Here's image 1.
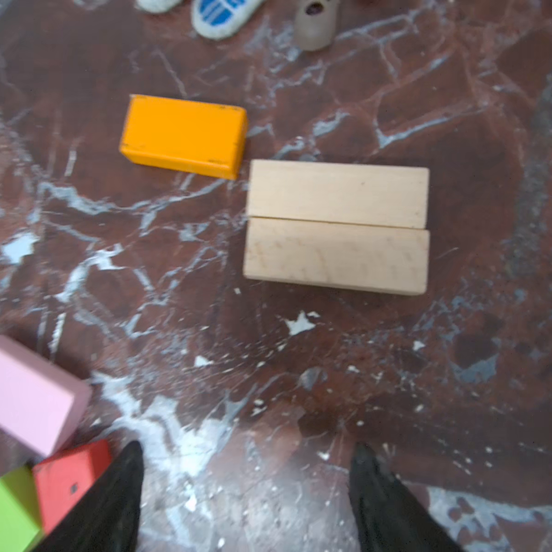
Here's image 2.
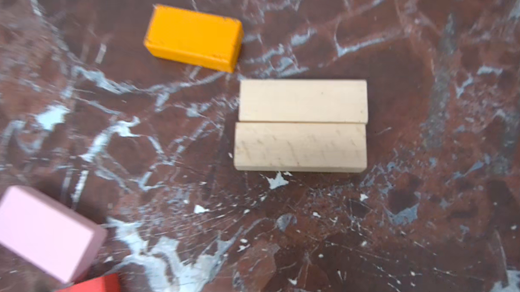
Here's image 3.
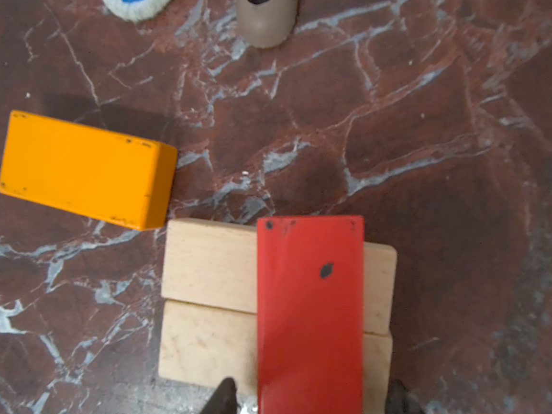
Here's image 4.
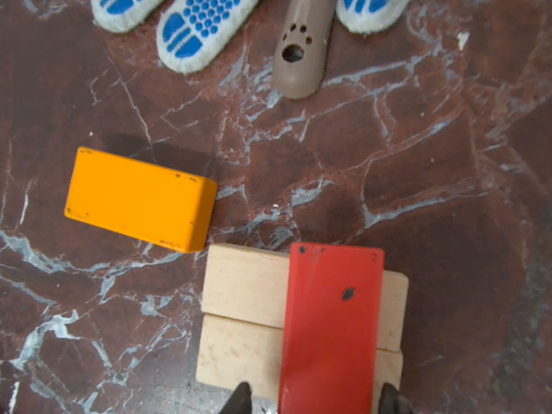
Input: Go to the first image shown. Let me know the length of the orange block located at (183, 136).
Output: It's about 61 millimetres long.
